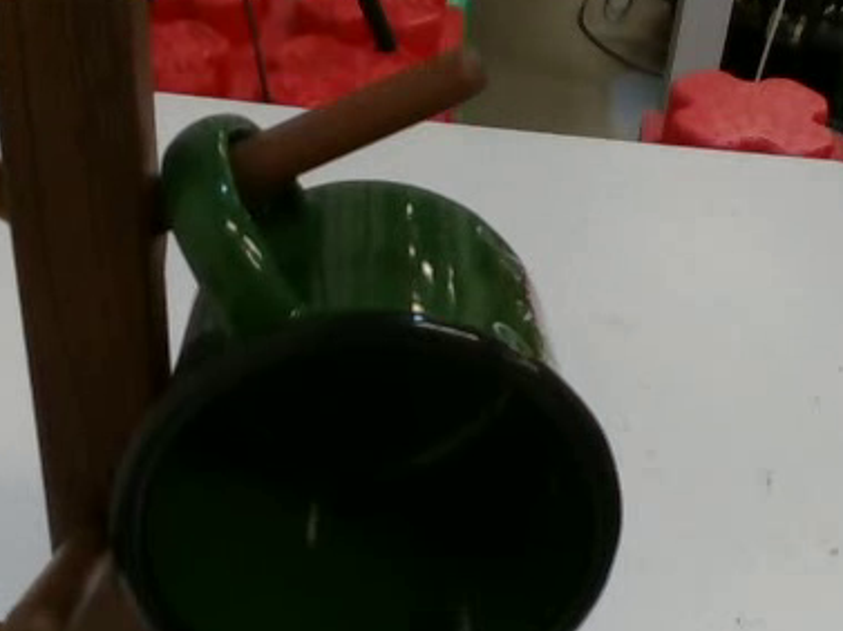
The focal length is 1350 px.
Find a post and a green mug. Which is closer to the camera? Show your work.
Post: at (65, 10), depth ≈ 21.2 cm
Green mug: at (370, 453), depth ≈ 30.3 cm
Compare the depths: 21.2 < 30.3
Closer to the camera: post
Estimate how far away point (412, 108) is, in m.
0.23
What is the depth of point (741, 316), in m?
0.72
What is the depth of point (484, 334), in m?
0.23
